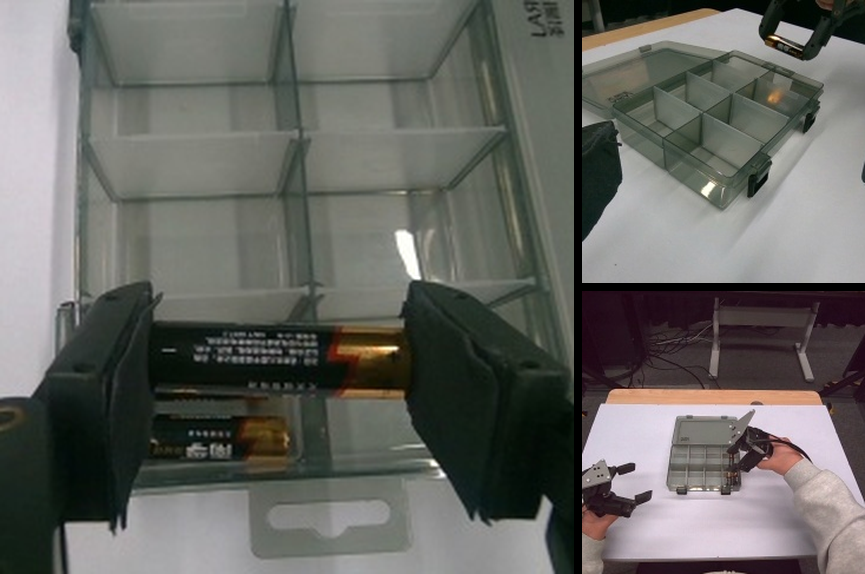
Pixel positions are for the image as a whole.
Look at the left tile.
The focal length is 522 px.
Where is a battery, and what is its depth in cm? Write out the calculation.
Position in the image: (278, 357)
Endpoints: (277, 391), (279, 326)
Apparent span = √((279 − 277)² + (391 − 326)²) = 65 px
Physical span ≈ 1.0 cm
Distance from the camera = focal length × physical span ÷ apparent span = 522 × 1.0 ÷ 65 = 8.0 cm
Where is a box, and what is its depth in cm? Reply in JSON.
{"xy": [302, 216], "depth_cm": 15.6}
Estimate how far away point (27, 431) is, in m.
0.060
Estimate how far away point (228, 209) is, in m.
0.192
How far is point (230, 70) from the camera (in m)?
0.197
